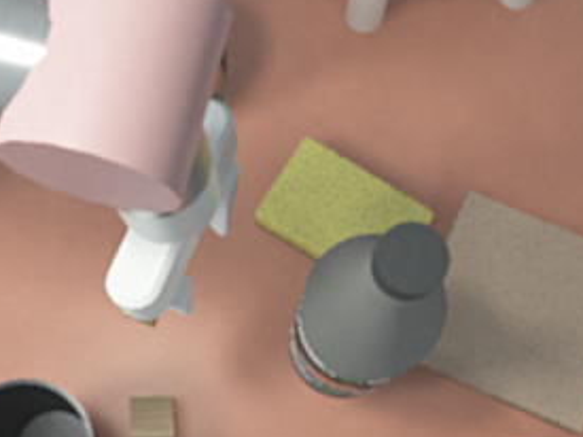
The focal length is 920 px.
Operator: From the camera's point of view, which is nearer: the bottle seen at (372, 310) or the sponge seen at (331, 202)?
Robot: The bottle.
Operator: Distance of the spot at pixel (206, 189) from the lens?
Robot: Approximately 39 centimetres.
Operator: the spot at pixel (257, 37) further than 45 centimetres from cam
(Y/N)
Robot: Y.
Operator: Next: the spot at pixel (393, 315) or the spot at pixel (550, 234), which is closer to the camera?
Robot: The spot at pixel (393, 315).
Operator: Has the spot at pixel (319, 399) got more than 49 centimetres of space between it and the camera? (Y/N)
Robot: Y.
Operator: From where this photo was taken, how far away is the spot at pixel (219, 255)?
Robot: Approximately 67 centimetres.
